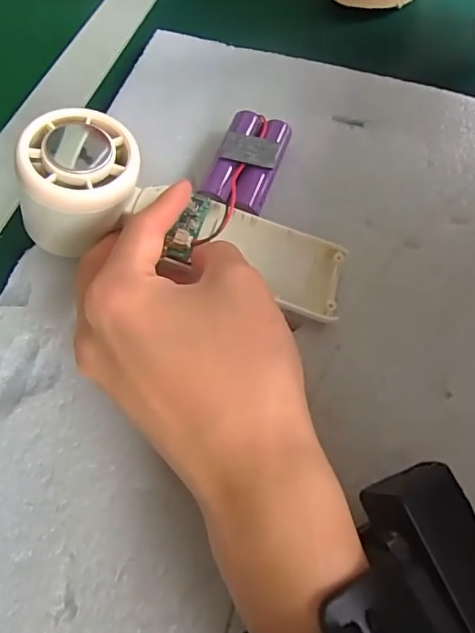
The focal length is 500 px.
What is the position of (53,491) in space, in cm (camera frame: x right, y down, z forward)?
(-7.5, 6.7, 21.2)

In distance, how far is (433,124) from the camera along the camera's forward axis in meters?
0.312

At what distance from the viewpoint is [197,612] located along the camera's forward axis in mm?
200

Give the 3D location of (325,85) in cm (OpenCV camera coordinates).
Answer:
(5.9, -15.6, 31.8)

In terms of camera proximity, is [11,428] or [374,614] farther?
[11,428]

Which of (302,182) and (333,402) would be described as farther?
(302,182)

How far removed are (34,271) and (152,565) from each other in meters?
0.139

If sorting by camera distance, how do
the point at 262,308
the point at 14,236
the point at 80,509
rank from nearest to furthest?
1. the point at 262,308
2. the point at 80,509
3. the point at 14,236

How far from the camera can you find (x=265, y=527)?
157 millimetres

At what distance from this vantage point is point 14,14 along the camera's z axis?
0.628 meters

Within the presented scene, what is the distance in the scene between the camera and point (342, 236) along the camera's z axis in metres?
0.275

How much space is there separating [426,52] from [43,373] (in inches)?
14.45

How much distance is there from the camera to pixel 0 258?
0.845 ft

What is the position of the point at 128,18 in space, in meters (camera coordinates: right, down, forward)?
(-0.087, -0.238, 0.353)

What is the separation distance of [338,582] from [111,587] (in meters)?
0.093

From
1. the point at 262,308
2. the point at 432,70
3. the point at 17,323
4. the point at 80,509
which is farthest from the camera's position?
the point at 432,70

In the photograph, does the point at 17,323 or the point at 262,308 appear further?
the point at 17,323

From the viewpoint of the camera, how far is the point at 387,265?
269 millimetres

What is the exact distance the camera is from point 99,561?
205 mm

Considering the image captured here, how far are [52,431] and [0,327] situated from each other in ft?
0.182

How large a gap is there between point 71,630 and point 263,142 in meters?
0.230

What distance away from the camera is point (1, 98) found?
0.722 m

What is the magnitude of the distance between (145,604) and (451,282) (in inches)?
7.66
